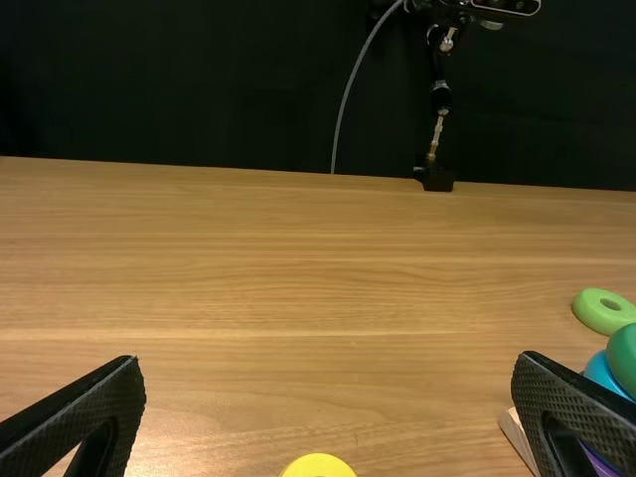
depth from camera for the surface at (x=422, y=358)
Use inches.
11.9 inches
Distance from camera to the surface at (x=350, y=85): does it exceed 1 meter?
No
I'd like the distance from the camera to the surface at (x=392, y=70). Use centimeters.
64.6 centimeters
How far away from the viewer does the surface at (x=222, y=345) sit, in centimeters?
29.1 centimeters
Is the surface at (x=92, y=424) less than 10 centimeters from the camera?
Yes
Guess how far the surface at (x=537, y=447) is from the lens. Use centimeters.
7.1 centimeters
